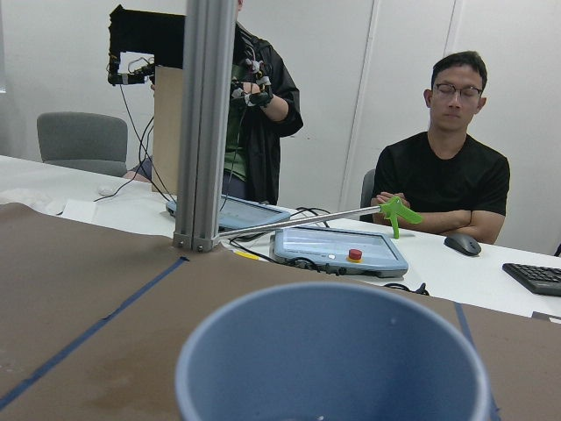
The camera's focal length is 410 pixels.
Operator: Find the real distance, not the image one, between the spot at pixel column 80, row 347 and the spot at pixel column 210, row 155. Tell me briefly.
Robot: Around 30.6 centimeters.
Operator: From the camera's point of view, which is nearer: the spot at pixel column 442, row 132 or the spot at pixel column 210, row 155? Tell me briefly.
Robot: The spot at pixel column 210, row 155, it seems.
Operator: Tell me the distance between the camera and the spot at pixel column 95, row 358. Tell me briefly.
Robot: Roughly 37.4 centimeters from the viewpoint.
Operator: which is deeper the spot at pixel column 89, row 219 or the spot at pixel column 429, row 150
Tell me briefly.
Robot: Looks like the spot at pixel column 429, row 150.
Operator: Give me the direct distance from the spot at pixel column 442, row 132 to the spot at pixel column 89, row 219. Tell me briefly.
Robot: 115.0 centimeters
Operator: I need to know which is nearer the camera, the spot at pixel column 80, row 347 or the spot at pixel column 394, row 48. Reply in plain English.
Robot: The spot at pixel column 80, row 347, by the look of it.
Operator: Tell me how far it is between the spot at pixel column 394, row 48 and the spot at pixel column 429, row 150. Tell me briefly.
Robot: About 110.4 centimeters.
